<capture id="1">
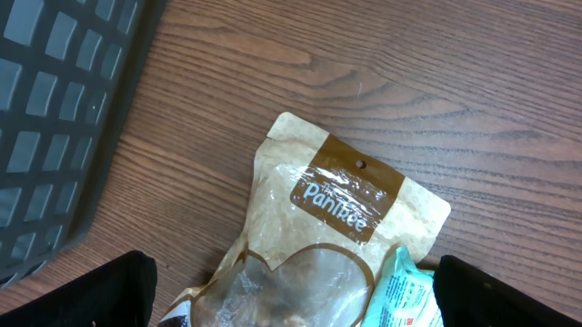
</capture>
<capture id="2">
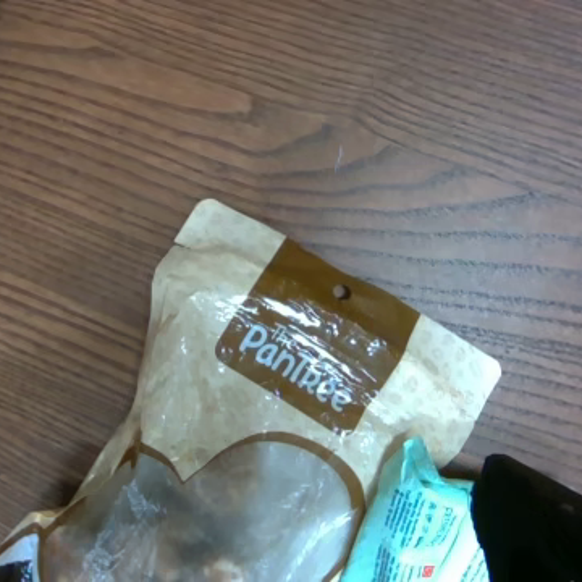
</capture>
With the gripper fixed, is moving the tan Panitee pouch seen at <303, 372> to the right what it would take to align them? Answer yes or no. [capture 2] No
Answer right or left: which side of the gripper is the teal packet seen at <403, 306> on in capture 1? Right
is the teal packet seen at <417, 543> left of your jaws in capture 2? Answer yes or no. No
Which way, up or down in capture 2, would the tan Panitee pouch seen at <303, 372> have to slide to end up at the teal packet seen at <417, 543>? Down
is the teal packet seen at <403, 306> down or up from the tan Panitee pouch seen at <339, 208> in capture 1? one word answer Down
